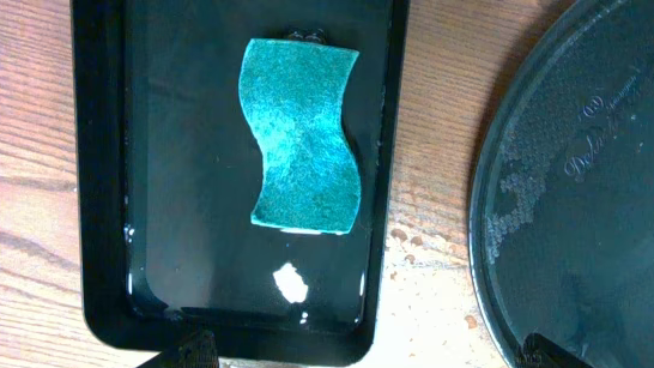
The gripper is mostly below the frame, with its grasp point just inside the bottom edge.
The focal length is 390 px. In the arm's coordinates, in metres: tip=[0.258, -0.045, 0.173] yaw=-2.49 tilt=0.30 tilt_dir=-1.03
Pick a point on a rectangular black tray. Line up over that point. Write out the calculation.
Rectangular black tray: pixel (182, 263)
Where the gripper would land: (358, 222)
Error right in the image ≈ -0.126 m
Error up in the image ≈ -0.031 m
Image right, in the arm's axes = (cos(yaw), sin(yaw)) = (cos(-2.49), sin(-2.49)) = (-0.795, -0.606)
Image up, in the arm's axes = (-sin(yaw), cos(yaw)) = (0.606, -0.795)
Move = error right × image right + error up × image up = -0.126 × (-0.795, -0.606) + (-0.031) × (0.606, -0.795) = (0.081, 0.101) m
New position = tip + move = (0.258, -0.045) + (0.081, 0.101) = (0.339, 0.056) m
Length of the move = √(0.081² + 0.101²) = 0.129 m
Lined up to begin with (within 0.02 m)? 0.129 ≥ 0.02, so no
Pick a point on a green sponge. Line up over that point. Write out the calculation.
Green sponge: pixel (295, 72)
Where the gripper would land: (358, 222)
Error right in the image ≈ -0.038 m
Error up in the image ≈ 0.095 m
Image right, in the arm's axes = (cos(yaw), sin(yaw)) = (cos(-2.49), sin(-2.49)) = (-0.795, -0.606)
Image up, in the arm's axes = (-sin(yaw), cos(yaw)) = (0.606, -0.795)
Move = error right × image right + error up × image up = -0.038 × (-0.795, -0.606) + 0.095 × (0.606, -0.795) = (0.088, -0.052) m
New position = tip + move = (0.258, -0.045) + (0.088, -0.052) = (0.346, -0.097) m
Length of the move = √(0.088² + (-0.052)²) = 0.102 m
Lined up to begin with (within 0.02 m)? 0.102 ≥ 0.02, so no
